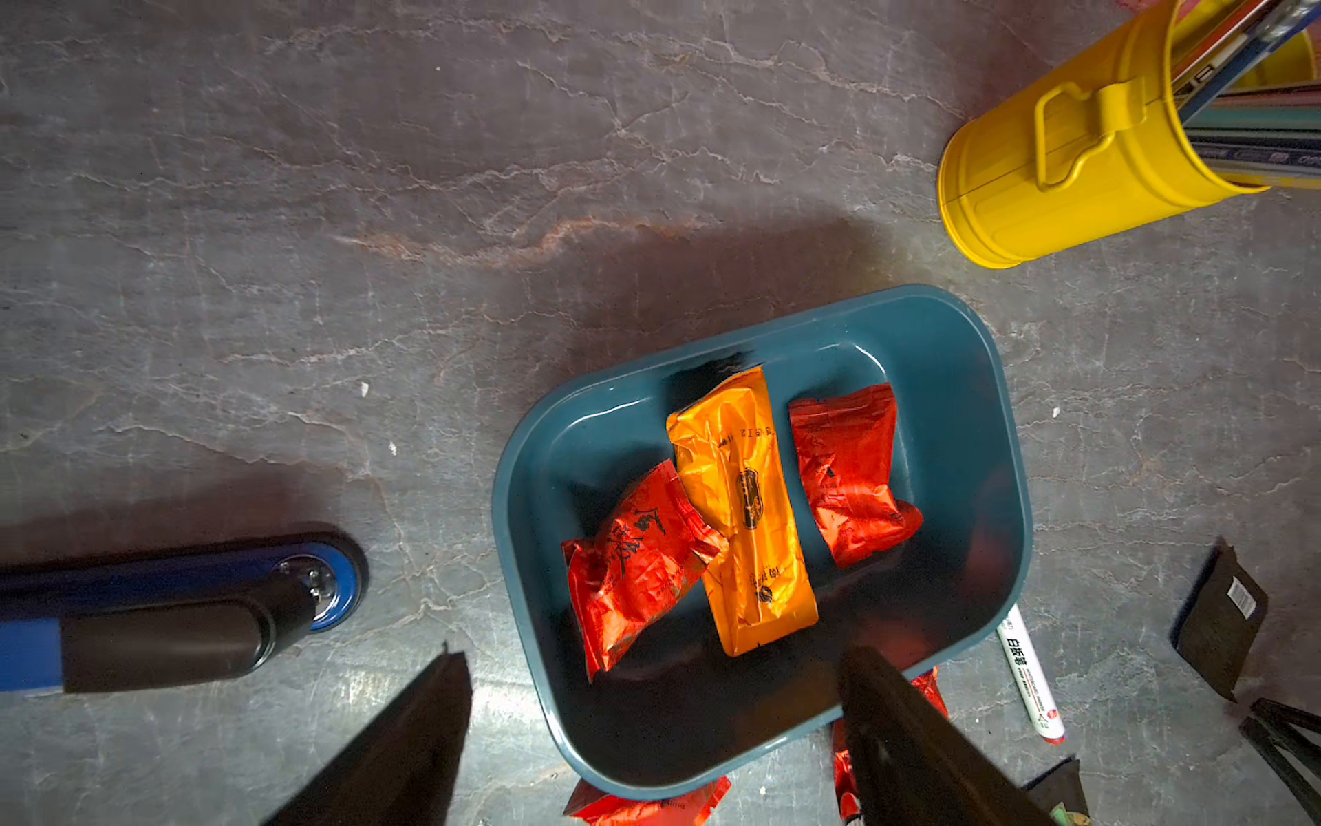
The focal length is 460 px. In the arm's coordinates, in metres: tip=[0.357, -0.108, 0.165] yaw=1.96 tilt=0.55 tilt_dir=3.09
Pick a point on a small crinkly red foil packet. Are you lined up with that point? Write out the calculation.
Small crinkly red foil packet: at (635, 569)
Spot straight below the gripper: (584, 520)
Error right in the image ~ 0.019 m
Error up in the image ~ -0.014 m
Image right, in the arm's axes = (cos(yaw), sin(yaw)) = (cos(1.96), sin(1.96)) = (-0.379, 0.925)
Image up, in the arm's axes = (-sin(yaw), cos(yaw)) = (-0.925, -0.379)
Move = error right * image right + error up * image up = 0.019 * (-0.379, 0.925) + (-0.014) * (-0.925, -0.379) = (0.006, 0.023) m
New position = tip + move = (0.357, -0.108) + (0.006, 0.023) = (0.363, -0.085) m
Distance to move = sqrt(0.006**2 + 0.023**2) = 0.024 m
Lined up (within 0.02 m)? 0.024 >= 0.02, so no
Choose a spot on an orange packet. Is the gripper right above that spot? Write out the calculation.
Orange packet: at (722, 434)
Spot straight below the gripper: (584, 520)
Error right in the image ~ 0.066 m
Error up in the image ~ 0.041 m
Image right, in the arm's axes = (cos(yaw), sin(yaw)) = (cos(1.96), sin(1.96)) = (-0.379, 0.925)
Image up, in the arm's axes = (-sin(yaw), cos(yaw)) = (-0.925, -0.379)
Move = error right * image right + error up * image up = 0.066 * (-0.379, 0.925) + 0.041 * (-0.925, -0.379) = (-0.063, 0.046) m
New position = tip + move = (0.357, -0.108) + (-0.063, 0.046) = (0.294, -0.062) m
Distance to move = sqrt((-0.063)**2 + 0.046**2) = 0.078 m
Lined up (within 0.02 m)? 0.078 >= 0.02, so no
